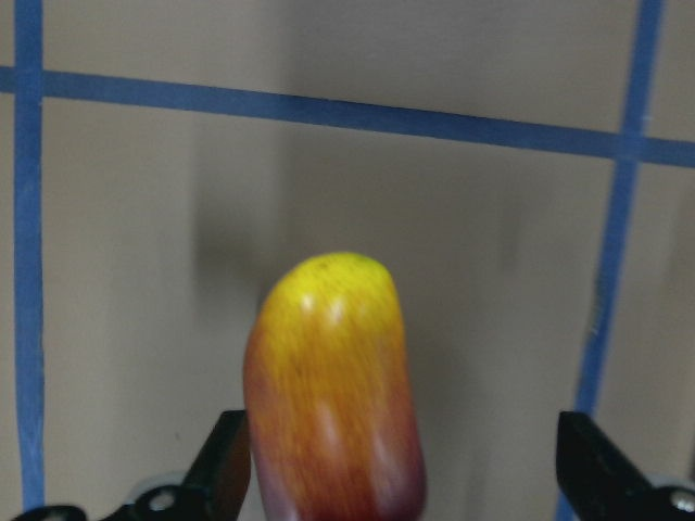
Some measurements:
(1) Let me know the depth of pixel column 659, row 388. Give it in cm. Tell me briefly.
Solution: Around 23.5 cm.
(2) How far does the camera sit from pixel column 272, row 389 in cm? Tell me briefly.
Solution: About 16.9 cm from the camera.
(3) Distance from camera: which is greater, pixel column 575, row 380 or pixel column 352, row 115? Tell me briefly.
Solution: Farther: pixel column 575, row 380
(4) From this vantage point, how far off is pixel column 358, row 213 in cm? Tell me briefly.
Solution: Maybe 21.7 cm.
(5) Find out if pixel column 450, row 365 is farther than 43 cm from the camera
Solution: Nope
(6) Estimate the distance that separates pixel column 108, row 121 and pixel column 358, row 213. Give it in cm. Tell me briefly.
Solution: Around 10.7 cm, point to point.
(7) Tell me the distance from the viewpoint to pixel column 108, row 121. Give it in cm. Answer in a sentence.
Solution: It's about 20.2 cm away.
